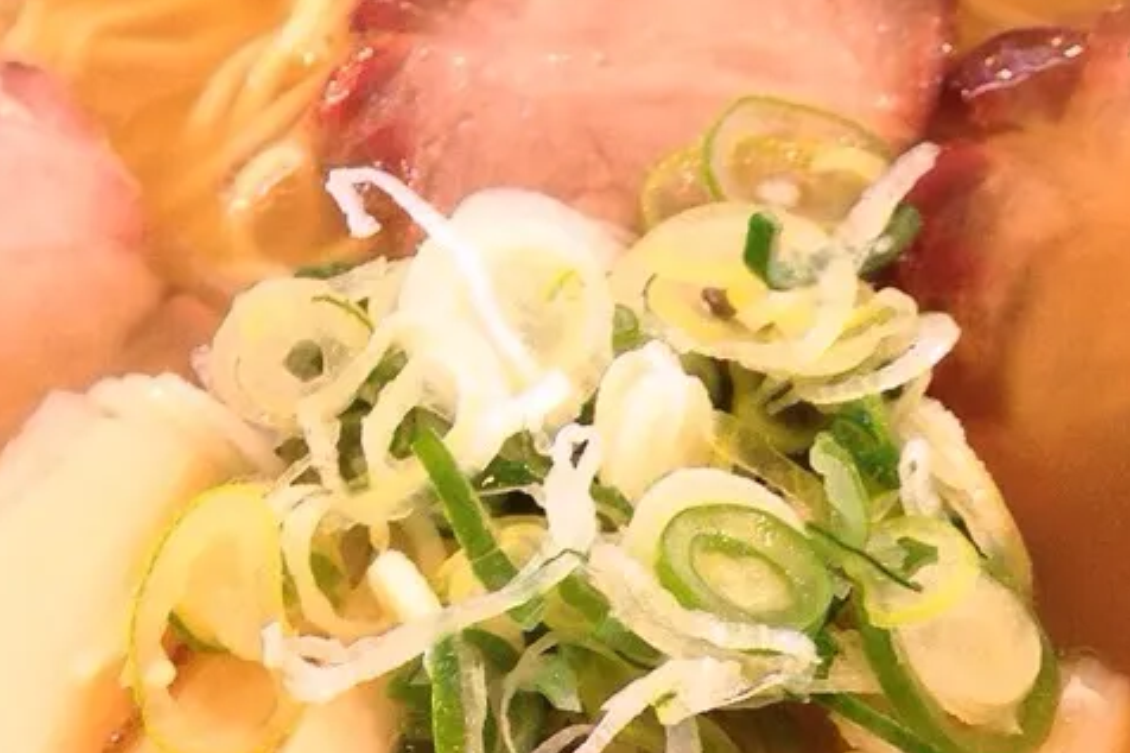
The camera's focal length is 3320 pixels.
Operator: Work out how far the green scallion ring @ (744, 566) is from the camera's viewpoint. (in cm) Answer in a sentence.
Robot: The green scallion ring @ (744, 566) sits 23.1 centimeters from the camera.
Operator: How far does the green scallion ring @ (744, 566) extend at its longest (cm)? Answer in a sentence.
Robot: The physical length of the green scallion ring @ (744, 566) comes to roughly 1.3 centimeters.
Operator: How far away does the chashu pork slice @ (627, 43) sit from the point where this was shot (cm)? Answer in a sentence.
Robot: Measured from the camera, the chashu pork slice @ (627, 43) is 28.0 centimeters away.
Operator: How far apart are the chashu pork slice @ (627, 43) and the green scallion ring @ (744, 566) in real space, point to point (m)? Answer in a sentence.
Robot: The direct distance between the chashu pork slice @ (627, 43) and the green scallion ring @ (744, 566) works out to 0.068 meters.
